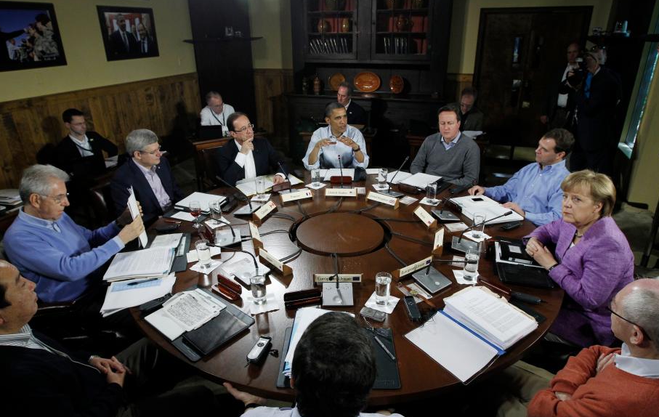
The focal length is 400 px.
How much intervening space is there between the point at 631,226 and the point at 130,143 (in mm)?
4477

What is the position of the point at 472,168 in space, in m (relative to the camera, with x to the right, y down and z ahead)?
(1.13, -0.31, 3.20)

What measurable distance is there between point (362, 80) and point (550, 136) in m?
3.82

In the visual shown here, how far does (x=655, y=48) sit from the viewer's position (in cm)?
444

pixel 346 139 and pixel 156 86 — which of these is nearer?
pixel 346 139

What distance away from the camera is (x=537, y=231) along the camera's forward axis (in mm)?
2211

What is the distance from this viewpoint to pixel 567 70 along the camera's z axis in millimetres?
4907

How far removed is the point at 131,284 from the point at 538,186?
2.51m

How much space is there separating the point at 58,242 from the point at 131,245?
1.16 feet

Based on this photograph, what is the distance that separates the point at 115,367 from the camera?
5.53 feet

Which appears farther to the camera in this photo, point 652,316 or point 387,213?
point 387,213

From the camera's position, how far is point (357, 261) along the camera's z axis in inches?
77.6

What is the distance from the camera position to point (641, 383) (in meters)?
1.17

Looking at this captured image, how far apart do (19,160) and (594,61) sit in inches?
228

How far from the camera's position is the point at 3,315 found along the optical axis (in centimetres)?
135

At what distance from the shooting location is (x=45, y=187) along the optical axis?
78.2 inches

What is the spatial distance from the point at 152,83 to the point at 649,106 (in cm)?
573

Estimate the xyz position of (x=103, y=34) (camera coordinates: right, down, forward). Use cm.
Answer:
(-254, -196, 452)

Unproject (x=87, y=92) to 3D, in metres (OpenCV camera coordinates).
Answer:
(-2.66, -1.27, 4.42)

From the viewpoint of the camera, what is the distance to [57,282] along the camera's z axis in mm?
2042

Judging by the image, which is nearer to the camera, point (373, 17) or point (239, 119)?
point (239, 119)

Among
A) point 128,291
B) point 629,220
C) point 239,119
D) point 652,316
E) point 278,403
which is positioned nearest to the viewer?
point 652,316

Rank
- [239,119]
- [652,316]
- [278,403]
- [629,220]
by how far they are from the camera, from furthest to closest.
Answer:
[629,220]
[239,119]
[278,403]
[652,316]
